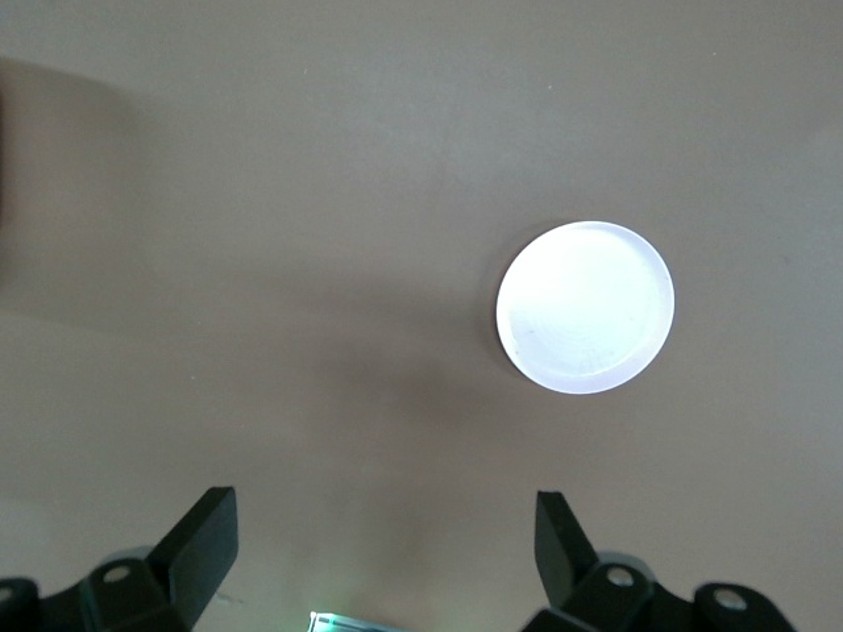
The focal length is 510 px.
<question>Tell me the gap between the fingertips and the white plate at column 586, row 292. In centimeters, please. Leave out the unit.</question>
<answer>43.1</answer>
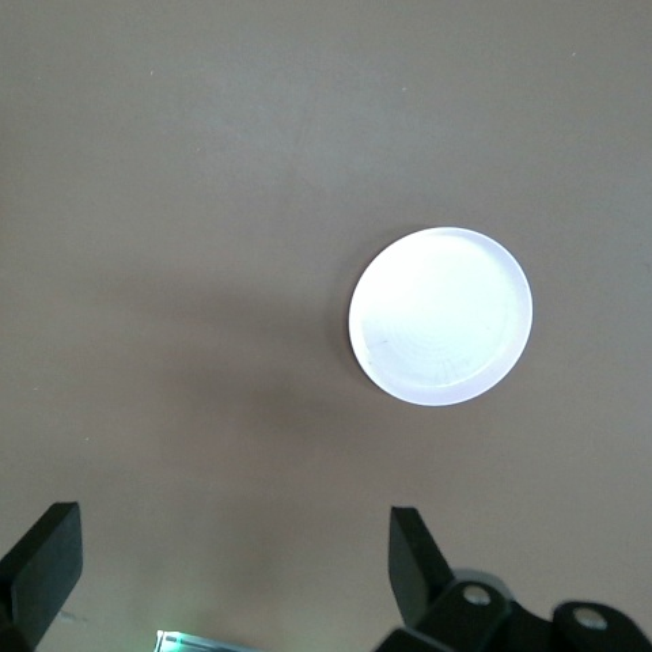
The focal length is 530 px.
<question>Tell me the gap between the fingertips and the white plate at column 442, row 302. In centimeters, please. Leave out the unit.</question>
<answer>43.1</answer>
